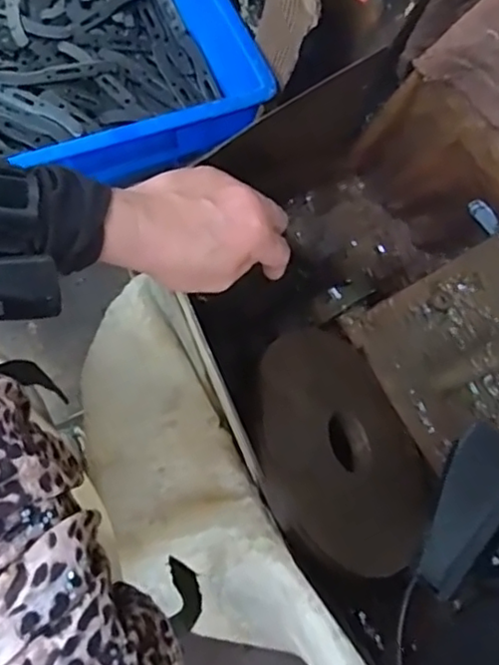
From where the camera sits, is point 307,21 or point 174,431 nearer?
point 307,21

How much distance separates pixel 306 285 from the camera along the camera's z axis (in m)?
0.602

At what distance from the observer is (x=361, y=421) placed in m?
0.573

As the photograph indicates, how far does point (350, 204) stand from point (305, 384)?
21.7 cm

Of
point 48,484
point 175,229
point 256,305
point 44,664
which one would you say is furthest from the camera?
point 256,305

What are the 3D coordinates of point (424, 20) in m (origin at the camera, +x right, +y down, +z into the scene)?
(0.134, -0.239, 0.470)

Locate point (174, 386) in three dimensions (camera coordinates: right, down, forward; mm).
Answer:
(-64, 43, 542)

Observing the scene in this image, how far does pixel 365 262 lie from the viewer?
64.1 centimetres

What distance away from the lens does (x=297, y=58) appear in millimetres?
539

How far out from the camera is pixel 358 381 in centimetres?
59.6

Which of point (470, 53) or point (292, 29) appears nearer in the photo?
point (470, 53)

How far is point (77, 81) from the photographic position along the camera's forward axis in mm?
627

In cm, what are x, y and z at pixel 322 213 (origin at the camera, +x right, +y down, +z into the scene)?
(7.4, -12.4, 65.1)

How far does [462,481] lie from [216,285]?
197 millimetres

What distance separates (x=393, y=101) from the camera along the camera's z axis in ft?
1.571

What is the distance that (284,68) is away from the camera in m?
0.539

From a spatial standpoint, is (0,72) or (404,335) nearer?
(404,335)

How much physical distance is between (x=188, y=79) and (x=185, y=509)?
16.73 inches

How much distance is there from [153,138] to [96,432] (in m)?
0.269

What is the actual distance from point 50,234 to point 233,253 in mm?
114

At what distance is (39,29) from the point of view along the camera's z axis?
631 millimetres

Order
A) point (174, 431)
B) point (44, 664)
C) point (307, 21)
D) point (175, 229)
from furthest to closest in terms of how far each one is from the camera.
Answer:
point (174, 431), point (307, 21), point (175, 229), point (44, 664)

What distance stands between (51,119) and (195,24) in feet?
0.641
